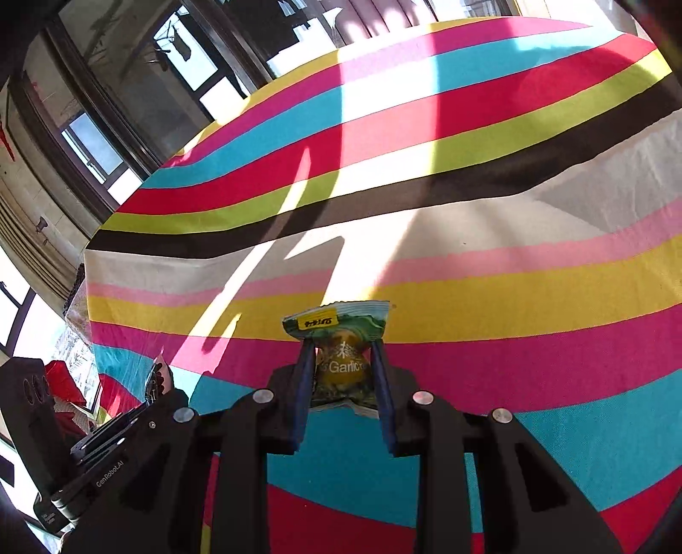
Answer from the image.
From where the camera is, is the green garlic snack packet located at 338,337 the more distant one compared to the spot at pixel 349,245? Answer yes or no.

No.

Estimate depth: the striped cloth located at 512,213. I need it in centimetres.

16.7 cm.

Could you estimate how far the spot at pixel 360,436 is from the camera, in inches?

5.0 in.

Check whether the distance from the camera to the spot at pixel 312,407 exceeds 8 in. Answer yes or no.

No.

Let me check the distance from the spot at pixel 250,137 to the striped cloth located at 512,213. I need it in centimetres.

38.3 cm.

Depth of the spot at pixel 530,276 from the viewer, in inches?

5.3 in.

